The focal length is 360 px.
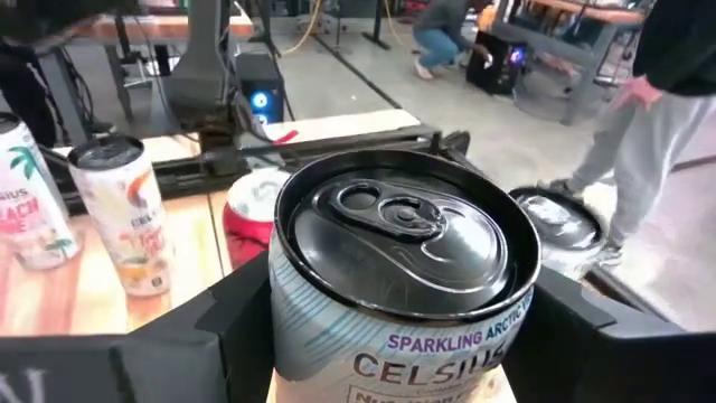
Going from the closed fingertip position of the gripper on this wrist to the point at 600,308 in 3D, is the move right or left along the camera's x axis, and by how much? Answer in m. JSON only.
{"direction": "right", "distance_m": 0.035}

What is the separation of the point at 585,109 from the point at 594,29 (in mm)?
620

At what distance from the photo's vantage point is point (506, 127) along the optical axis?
2804mm

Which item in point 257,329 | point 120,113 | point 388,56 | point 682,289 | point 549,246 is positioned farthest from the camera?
point 388,56

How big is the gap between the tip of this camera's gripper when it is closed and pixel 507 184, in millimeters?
2225

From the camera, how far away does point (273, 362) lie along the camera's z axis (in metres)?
0.089

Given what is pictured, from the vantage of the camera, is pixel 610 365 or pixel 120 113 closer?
pixel 610 365

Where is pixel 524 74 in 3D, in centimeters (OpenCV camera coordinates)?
(156.0, -115.1, 336.0)

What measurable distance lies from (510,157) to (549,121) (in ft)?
2.792

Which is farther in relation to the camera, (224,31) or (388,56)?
(388,56)

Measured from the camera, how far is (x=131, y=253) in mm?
327

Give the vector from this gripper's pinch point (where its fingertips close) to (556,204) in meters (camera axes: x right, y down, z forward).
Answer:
(0.105, -0.015, 0.099)

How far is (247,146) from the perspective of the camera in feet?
1.736

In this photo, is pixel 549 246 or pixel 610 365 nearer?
pixel 610 365

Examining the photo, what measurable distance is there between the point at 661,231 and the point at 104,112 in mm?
3397

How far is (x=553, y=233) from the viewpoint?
18.9cm

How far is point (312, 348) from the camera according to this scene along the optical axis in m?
0.070

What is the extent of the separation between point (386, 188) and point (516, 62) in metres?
3.619

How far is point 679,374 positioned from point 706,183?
124.55 inches

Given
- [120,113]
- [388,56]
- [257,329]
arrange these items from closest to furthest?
[257,329] < [120,113] < [388,56]

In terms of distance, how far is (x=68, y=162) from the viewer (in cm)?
28.4

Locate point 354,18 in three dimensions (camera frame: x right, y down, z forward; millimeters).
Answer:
(-24, -2203, 4442)

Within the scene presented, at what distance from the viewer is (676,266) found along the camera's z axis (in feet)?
5.512

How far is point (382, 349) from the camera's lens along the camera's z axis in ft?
0.212

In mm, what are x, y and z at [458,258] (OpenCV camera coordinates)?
(21, 12, 76)

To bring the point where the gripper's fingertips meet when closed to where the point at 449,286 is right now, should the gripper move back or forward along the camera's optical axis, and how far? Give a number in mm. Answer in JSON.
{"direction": "back", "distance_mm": 39}
